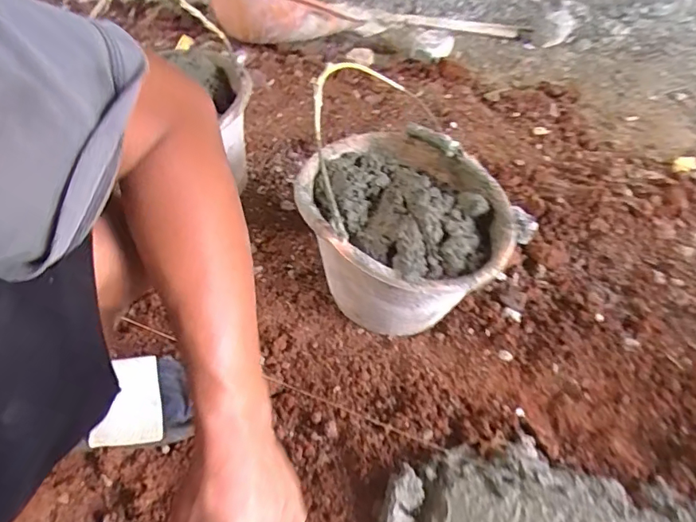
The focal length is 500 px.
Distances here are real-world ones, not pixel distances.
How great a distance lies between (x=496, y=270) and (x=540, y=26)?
119.5 cm

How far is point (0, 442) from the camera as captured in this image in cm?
31.9

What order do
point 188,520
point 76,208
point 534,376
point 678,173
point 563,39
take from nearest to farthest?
point 76,208, point 188,520, point 534,376, point 678,173, point 563,39

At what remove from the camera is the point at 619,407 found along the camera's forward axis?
0.645 m

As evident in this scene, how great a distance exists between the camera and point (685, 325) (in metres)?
0.769

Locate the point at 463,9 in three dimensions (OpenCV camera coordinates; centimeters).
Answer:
(37.7, -81.7, 161.6)

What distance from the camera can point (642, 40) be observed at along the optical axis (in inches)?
56.17

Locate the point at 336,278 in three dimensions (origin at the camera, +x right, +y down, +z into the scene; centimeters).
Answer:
(-1.6, 2.5, 69.4)

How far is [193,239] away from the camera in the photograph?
0.298 meters

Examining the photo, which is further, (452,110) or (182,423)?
(452,110)

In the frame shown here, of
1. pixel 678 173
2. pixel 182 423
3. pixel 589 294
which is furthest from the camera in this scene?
pixel 678 173

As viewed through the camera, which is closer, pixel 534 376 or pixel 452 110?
pixel 534 376

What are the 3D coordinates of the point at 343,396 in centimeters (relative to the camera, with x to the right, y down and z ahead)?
(-0.6, 17.5, 63.9)

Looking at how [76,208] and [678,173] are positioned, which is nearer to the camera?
[76,208]

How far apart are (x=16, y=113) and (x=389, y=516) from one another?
482 millimetres

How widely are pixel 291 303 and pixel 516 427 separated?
1.164ft

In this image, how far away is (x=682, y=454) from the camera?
1.984 ft

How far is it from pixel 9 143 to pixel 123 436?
18.09 inches

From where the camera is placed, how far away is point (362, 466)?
57.3 centimetres

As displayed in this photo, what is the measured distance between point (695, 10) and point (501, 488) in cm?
148.3

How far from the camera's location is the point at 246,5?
134.3cm

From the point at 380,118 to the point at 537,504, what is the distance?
88.5 centimetres

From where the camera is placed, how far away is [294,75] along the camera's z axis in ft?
4.280
